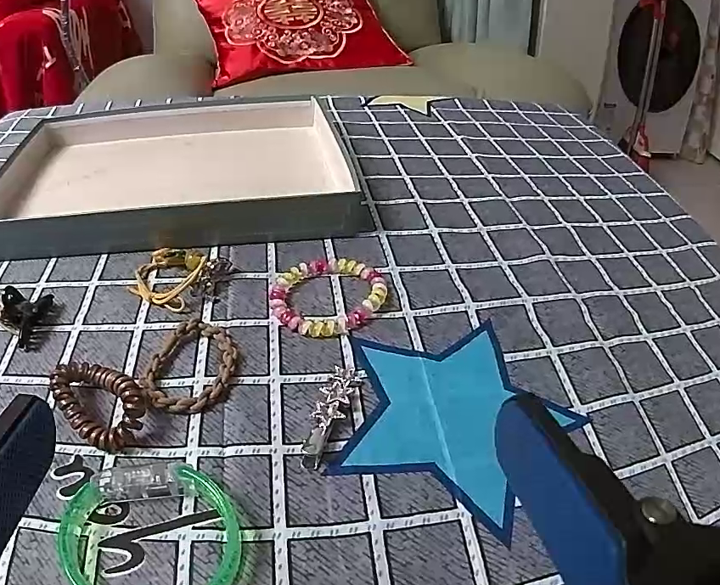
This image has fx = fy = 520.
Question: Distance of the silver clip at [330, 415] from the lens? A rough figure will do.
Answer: 10 in

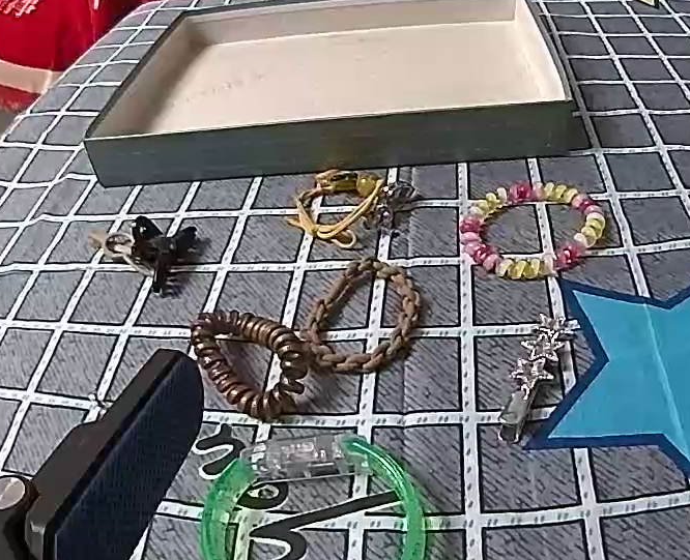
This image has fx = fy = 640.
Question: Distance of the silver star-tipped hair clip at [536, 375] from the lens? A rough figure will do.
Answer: 9 in

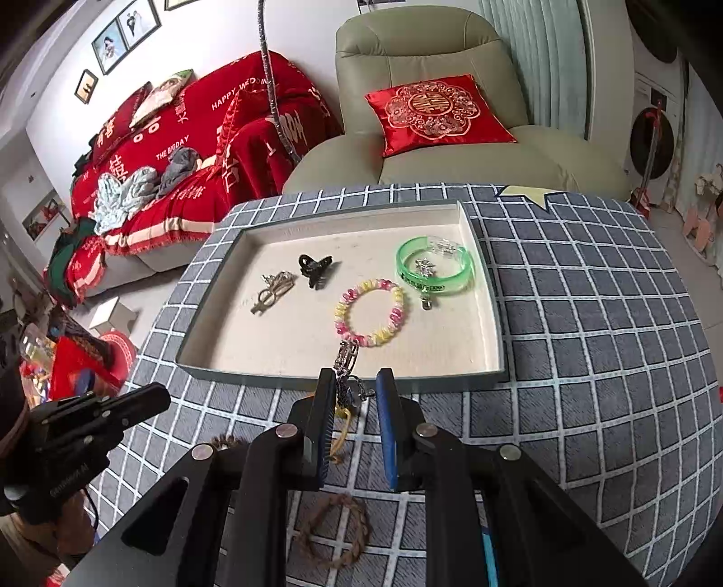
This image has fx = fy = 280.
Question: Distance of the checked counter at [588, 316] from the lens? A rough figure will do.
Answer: 8 in

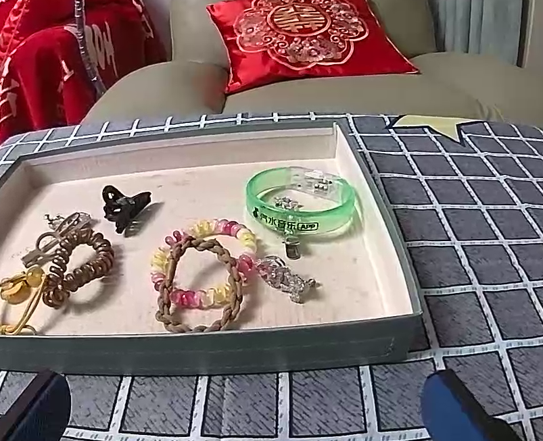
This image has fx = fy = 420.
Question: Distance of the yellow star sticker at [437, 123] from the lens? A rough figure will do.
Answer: 17 in

